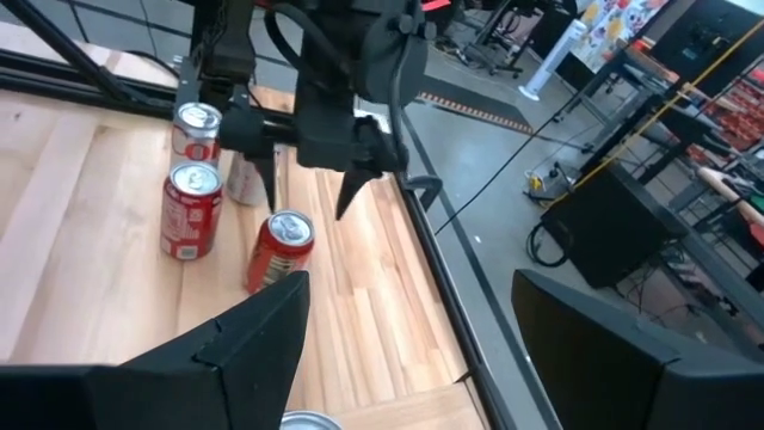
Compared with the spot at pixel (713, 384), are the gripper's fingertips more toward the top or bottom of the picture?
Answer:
top
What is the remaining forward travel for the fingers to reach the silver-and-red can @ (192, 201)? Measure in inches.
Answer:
12.1
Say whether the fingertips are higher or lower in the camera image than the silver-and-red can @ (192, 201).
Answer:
lower
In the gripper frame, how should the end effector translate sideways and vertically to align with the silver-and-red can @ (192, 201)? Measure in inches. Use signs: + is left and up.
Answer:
+8.5, -3.0
